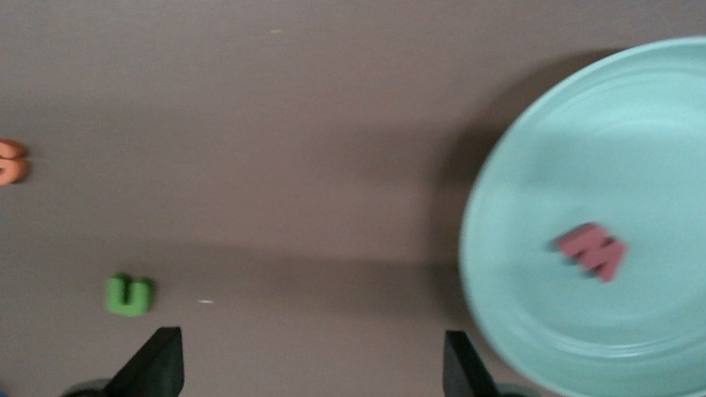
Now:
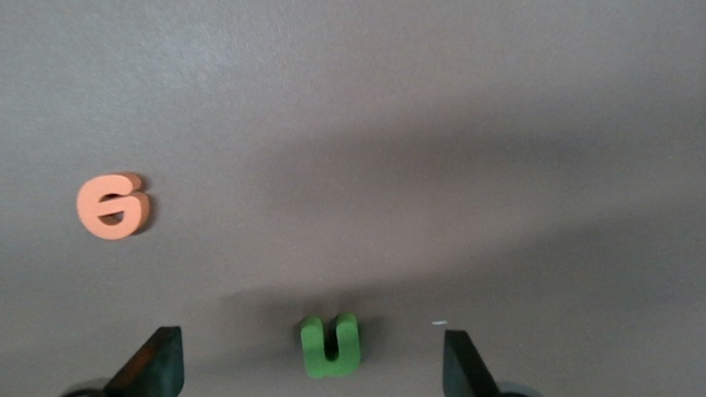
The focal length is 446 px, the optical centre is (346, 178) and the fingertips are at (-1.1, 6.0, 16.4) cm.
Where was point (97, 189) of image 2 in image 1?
out of view
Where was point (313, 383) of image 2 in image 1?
[108, 316]
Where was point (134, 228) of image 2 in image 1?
[11, 180]
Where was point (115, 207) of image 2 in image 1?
out of view
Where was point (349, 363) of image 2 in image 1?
[138, 309]
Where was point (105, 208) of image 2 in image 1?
out of view
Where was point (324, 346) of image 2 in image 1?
[122, 293]
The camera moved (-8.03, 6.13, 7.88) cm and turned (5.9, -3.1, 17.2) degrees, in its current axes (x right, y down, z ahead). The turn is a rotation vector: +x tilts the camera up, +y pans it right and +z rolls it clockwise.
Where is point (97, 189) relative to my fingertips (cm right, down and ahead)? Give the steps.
Same point in image 1: out of view, so can't triangulate
Depth ~ 17.0 cm
Right of the camera = (x - centre x) * depth / focal length = (97 - 346) * 17.0 / 446 = -9.5 cm
Down from the camera = (y - centre y) * depth / focal length = (189 - 178) * 17.0 / 446 = 0.4 cm
Offset = (right, down, depth) - fingertips = (-9.5, 0.4, 17.0) - (-1.1, 6.0, 16.4) = (-8.4, -5.6, 0.6) cm
Would the fingertips close on that exact spot? no
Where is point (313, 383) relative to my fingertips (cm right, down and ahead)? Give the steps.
Same point in image 1: (108, 316)
Lens distortion: small
With the camera's turn undone = (108, 316) rotated by (-5.9, 3.1, -17.2) degrees = (187, 427)
Disparity in x = 187 - 313 = -126 px
Pixels from centre = 187 - 346 = -159 px
Depth = (focal length * move right - pixels from centre * move ahead) / disparity = (446 * (-8.03) - (-159) * 7.88) / (-126) = (-3581.38 - (-1252.92)) / (-126) = -2328.46 / (-126) = 18.5 cm
Right of the camera = (x - centre x) * depth / focal length = (313 - 346) * 18.5 / 446 = -1.4 cm
Down from the camera = (y - centre y) * depth / focal length = (383 - 178) * 18.5 / 446 = 8.5 cm
Offset = (right, down, depth) - fingertips = (-1.4, 8.5, 18.5) - (-1.1, 6.0, 16.4) = (-0.3, 2.5, 2.1) cm
Would the fingertips close on that exact spot? no
